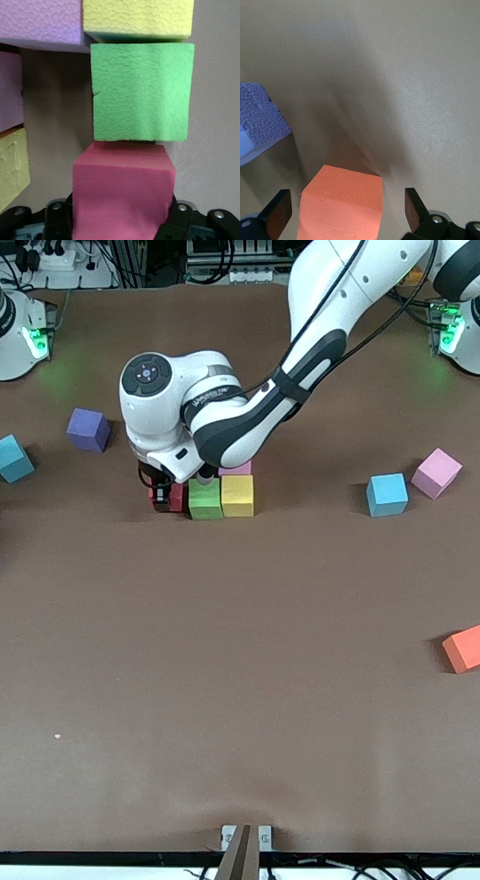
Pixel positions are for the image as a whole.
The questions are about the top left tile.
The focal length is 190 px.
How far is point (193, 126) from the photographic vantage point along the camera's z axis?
6.87 inches

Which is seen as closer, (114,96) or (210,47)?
(114,96)

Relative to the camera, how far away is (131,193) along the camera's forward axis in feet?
0.362

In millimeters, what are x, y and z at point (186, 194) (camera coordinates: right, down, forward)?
(68, 76, 190)

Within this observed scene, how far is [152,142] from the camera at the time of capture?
6.98 inches

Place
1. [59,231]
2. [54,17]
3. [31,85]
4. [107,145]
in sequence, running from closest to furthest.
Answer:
[59,231] → [54,17] → [107,145] → [31,85]

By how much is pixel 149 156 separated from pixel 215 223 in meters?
0.054

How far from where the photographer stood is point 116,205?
11.2 cm

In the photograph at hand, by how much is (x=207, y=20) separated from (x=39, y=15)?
0.416 feet

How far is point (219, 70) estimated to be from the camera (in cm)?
16.2

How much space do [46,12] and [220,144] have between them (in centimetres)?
17.1

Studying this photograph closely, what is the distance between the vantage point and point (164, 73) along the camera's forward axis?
0.111 meters

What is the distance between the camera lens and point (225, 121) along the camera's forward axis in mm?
170

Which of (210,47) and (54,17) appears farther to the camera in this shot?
(210,47)

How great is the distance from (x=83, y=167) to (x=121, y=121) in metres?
0.035

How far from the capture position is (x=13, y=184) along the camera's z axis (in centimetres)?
17.8

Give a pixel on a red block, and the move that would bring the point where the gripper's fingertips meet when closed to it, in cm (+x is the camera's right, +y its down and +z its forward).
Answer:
(121, 192), offset (-0.3, -2.3, -5.3)

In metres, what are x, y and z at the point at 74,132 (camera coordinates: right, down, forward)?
(-0.042, 0.012, 0.187)
